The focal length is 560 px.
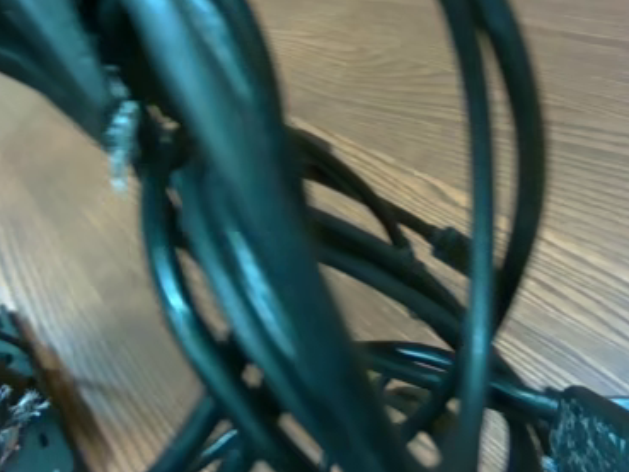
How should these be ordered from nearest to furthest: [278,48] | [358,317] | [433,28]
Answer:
[358,317] → [433,28] → [278,48]

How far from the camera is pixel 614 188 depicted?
420 mm

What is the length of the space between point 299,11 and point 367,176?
0.369 meters

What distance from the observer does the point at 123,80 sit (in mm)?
84

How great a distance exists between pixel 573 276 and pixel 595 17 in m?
0.299

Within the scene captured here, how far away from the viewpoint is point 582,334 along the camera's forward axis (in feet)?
1.195

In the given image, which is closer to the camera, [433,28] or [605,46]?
[605,46]

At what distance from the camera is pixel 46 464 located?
42.3 cm

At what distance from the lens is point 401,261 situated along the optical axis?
12.8 cm

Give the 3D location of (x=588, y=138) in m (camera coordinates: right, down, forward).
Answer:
(0.222, -0.079, 0.455)

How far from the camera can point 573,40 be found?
0.532m

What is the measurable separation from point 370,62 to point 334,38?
0.285 feet

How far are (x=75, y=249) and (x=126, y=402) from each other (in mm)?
230

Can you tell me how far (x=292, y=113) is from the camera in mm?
624

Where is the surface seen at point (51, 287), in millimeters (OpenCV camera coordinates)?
(-287, 56, 591)

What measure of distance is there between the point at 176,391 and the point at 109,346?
9.9cm

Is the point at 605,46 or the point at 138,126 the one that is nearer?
the point at 138,126

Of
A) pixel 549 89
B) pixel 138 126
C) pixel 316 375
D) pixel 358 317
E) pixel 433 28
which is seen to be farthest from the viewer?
pixel 433 28

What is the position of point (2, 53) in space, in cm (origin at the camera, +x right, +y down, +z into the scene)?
(-6.2, -3.6, 10.5)

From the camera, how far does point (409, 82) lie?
1.904ft

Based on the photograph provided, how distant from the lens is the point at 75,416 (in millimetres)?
472

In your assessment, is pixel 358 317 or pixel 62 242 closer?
pixel 358 317

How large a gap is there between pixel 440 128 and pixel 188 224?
47.9cm
